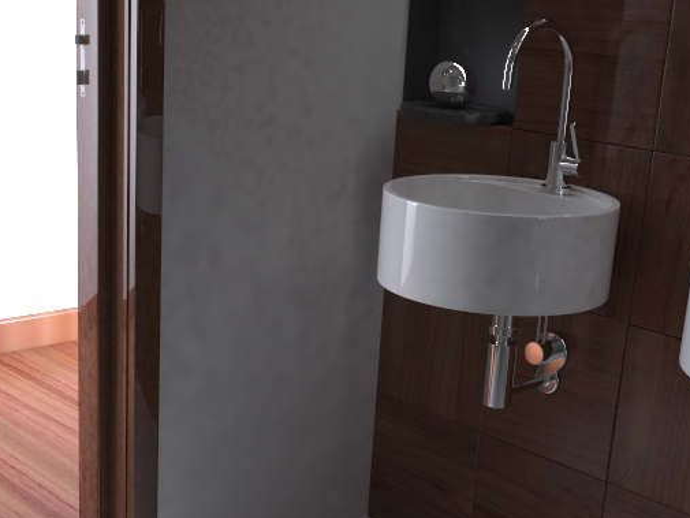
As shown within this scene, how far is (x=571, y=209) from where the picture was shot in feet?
7.29

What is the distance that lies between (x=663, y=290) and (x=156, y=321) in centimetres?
93

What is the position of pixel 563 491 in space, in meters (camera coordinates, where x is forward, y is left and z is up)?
(2.40, -0.44, -0.46)

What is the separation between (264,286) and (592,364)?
667 mm

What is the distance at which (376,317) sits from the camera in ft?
8.91

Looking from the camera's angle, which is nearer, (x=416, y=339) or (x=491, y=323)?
(x=491, y=323)

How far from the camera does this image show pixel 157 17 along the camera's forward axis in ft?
7.09

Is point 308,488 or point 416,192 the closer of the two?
point 416,192

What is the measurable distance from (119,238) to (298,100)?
1.51ft

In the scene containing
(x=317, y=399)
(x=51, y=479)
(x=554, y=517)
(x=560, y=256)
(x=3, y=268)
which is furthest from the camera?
(x=3, y=268)

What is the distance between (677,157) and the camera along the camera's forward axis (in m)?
2.15

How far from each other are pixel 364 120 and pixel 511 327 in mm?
587

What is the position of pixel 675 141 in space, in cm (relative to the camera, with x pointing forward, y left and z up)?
(215, -57, 20)

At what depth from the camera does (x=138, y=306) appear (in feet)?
7.40

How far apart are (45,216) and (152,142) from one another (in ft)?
5.90

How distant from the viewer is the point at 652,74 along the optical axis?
217cm

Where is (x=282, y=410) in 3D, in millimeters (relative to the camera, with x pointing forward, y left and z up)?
(2572, 134, -324)

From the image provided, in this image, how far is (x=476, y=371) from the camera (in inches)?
99.9

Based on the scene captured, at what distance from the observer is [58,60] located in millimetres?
3815

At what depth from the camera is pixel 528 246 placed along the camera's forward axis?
1.99 metres

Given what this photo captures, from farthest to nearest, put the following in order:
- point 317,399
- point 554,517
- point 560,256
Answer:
point 317,399
point 554,517
point 560,256

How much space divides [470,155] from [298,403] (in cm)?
64
